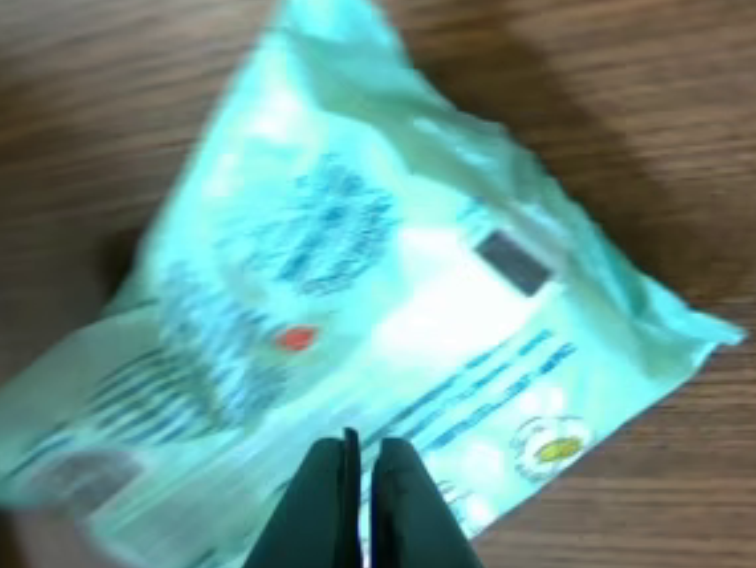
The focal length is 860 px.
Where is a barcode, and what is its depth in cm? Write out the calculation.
Location: (505, 253)
Edge pixels: (488, 236), (540, 288)
Span in the image = sqrt((540 - 488)^2 + (288 - 236)^2) = 74 px
Real span: about 1.0 cm
Depth = focal length * real span / span in the image = 860 * 1.0 / 74 = 11.6 cm
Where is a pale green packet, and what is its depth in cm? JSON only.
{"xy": [380, 287], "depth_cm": 12.1}
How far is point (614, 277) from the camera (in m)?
0.122
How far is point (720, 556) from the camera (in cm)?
14.8
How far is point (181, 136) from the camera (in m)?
0.157
